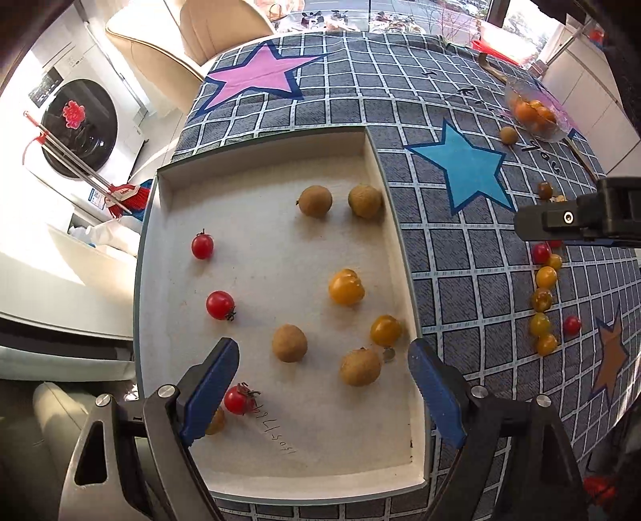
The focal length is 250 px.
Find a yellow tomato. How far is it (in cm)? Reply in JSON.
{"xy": [386, 330], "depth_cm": 16.1}
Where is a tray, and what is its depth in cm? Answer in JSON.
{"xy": [359, 442], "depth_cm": 15.5}
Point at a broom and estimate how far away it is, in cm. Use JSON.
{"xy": [127, 198], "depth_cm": 70.8}
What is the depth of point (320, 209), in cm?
18.7
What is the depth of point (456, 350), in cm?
17.0
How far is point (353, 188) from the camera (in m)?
0.193
